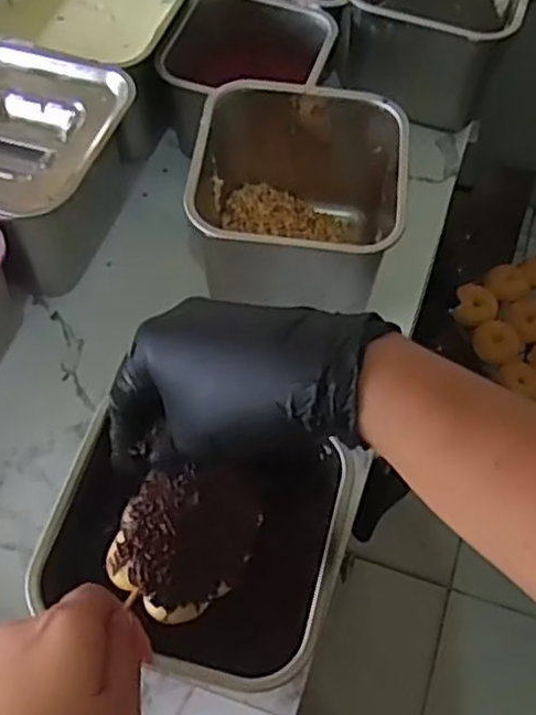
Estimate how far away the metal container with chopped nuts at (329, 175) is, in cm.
53.4
